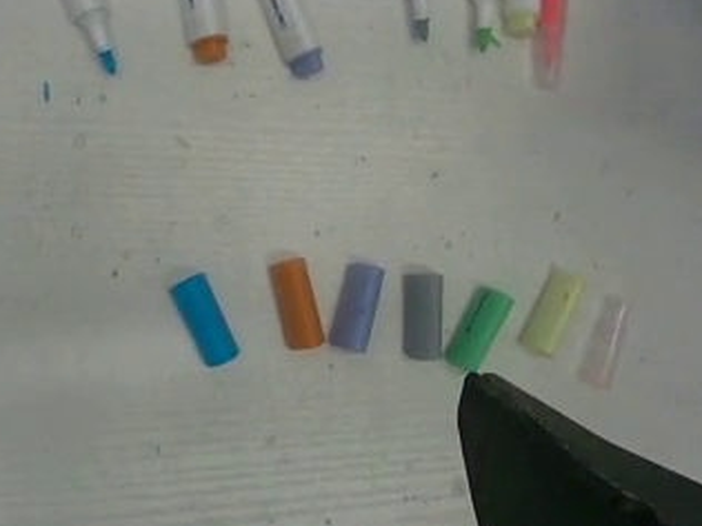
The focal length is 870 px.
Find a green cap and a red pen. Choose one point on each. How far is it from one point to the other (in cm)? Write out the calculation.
Green cap: at (487, 307), depth: about 30.7 cm
Red pen: at (556, 1), depth: about 31.7 cm
Difference across the image: about 11.5 cm
Depth difference = 31.7 - 30.7 = 1.0 cm
Distance = sqrt(difference across the image^2 + depth difference^2) = sqrt(11.5^2 + 1.0^2) = 11.5 cm
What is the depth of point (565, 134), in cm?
32.1
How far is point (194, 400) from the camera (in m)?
0.29
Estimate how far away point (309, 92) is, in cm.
30.3
